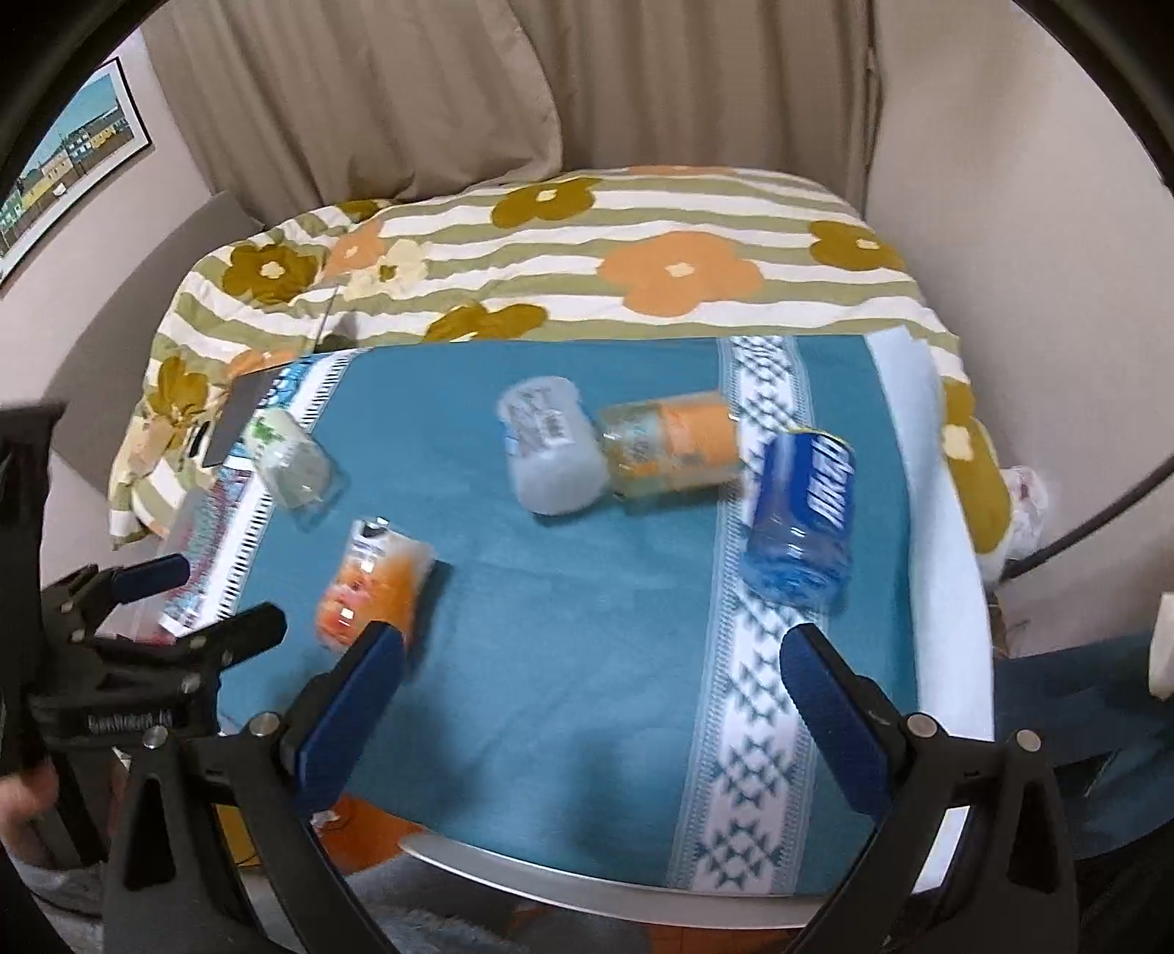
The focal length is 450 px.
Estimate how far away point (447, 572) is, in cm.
29.5
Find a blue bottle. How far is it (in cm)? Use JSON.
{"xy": [797, 561], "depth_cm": 21.0}
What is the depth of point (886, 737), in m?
0.062
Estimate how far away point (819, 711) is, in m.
0.085
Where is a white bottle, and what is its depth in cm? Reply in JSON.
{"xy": [556, 459], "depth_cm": 25.8}
